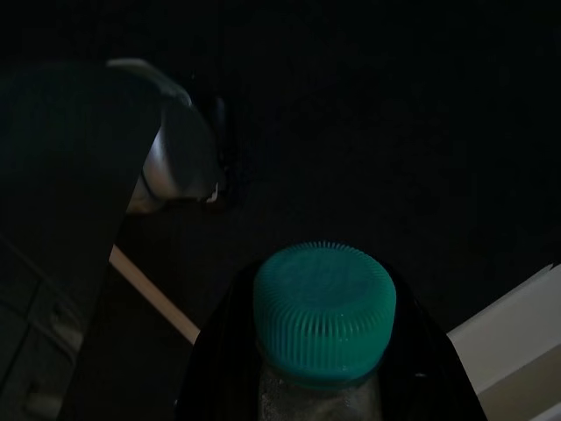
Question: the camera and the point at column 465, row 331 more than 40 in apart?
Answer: no

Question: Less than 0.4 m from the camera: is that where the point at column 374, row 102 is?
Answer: no

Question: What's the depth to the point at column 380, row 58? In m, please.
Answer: 0.548 m

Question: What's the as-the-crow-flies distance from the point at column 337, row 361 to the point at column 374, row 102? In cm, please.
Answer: 55.6 cm

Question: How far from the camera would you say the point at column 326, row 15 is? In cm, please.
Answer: 53.1 cm

